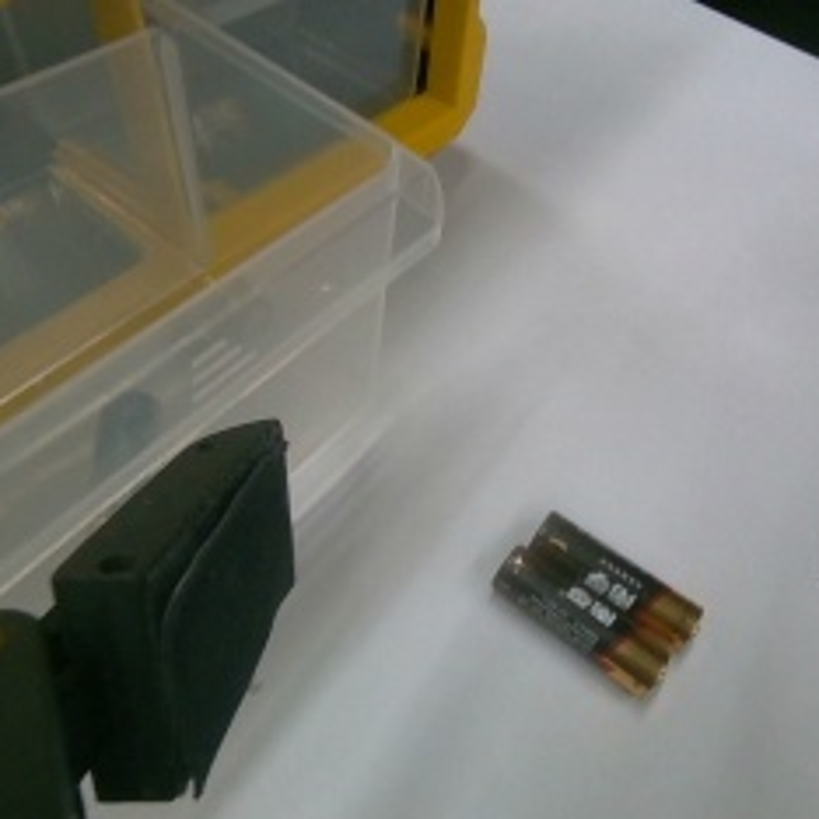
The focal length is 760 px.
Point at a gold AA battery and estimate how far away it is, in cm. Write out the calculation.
Position in the image: (575, 621)
Endpoints: (504, 562), (659, 682)
Size in pixels = √((659 - 504)² + (682 - 562)²) = 196 px
Actual size ≈ 4.9 cm
Depth = focal length × actual size / size in pixels = 760 × 4.9 / 196 = 19.0 cm
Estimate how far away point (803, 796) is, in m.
0.192
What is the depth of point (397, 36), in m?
0.265
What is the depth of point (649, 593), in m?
0.203
